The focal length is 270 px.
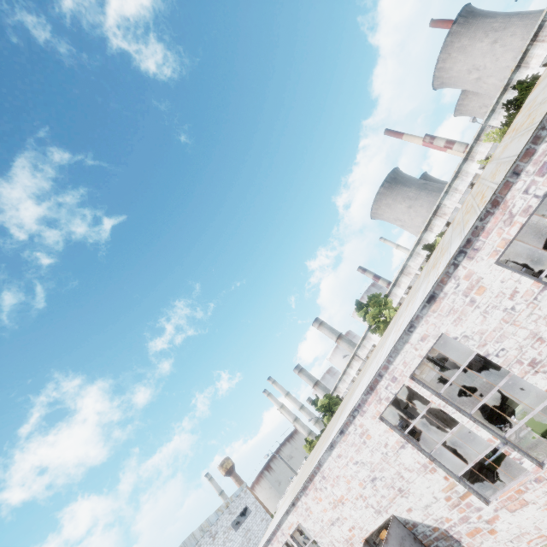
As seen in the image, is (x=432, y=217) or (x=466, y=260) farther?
(x=432, y=217)

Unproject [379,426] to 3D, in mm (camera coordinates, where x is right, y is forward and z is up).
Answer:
(3356, 8695, -4878)

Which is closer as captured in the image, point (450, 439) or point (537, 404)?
point (537, 404)

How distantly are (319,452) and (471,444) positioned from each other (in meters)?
6.01

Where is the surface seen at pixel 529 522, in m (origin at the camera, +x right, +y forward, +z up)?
(6.24, 6.67, -6.07)

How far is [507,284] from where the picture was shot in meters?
5.82

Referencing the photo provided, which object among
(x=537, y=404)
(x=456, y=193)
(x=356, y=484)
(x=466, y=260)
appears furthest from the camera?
(x=456, y=193)

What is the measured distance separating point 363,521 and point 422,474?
3916 mm

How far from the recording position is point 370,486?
9.51 metres

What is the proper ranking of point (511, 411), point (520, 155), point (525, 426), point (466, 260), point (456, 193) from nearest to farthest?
point (520, 155)
point (466, 260)
point (525, 426)
point (511, 411)
point (456, 193)

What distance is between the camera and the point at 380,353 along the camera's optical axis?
389 inches

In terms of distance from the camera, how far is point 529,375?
19.6 ft

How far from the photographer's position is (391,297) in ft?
136

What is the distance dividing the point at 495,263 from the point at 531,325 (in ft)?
4.74

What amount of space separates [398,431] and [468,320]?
4328 millimetres

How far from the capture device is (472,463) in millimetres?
7293

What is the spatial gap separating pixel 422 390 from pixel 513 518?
11.7 feet

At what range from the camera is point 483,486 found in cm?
998

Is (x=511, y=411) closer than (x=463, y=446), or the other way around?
(x=463, y=446)

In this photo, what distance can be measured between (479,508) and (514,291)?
6118 millimetres

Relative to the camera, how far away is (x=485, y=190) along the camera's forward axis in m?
6.82

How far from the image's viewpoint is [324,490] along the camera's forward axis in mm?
11055

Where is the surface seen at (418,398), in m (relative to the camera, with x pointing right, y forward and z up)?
(5.92, 11.18, -5.12)
